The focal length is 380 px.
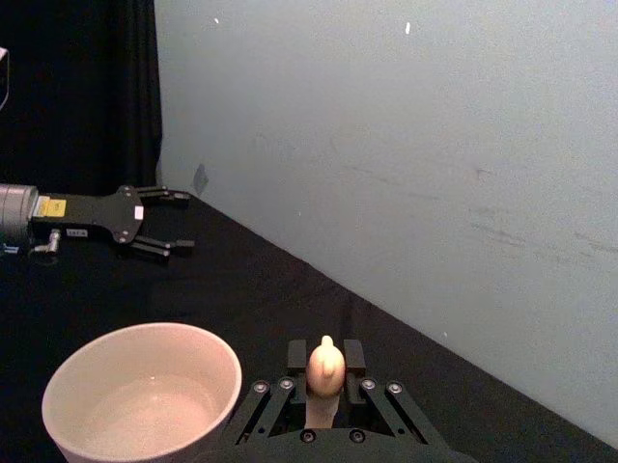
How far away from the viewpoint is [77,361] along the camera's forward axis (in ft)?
0.929

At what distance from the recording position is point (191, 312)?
478mm

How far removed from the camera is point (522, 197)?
1.259 ft

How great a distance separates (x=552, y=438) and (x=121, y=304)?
0.487m

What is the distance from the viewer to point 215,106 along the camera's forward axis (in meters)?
0.768

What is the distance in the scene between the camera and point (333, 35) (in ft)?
1.718

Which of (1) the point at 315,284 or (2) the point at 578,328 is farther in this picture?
(1) the point at 315,284

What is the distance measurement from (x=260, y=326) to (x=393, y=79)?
0.347 metres

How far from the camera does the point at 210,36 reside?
74.1 centimetres

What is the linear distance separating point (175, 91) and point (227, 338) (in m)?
0.666

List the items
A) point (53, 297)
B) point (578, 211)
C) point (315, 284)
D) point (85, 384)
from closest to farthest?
point (85, 384)
point (578, 211)
point (53, 297)
point (315, 284)

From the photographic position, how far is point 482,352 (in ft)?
1.450

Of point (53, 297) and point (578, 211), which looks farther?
point (53, 297)

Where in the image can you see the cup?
[227, 406]

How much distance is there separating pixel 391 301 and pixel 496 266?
0.156 metres

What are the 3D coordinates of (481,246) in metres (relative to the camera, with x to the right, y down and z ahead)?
(0.195, 0.016, 0.424)

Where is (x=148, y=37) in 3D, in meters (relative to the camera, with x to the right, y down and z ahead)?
(-0.372, -0.457, 0.884)

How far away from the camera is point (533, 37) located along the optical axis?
353 mm
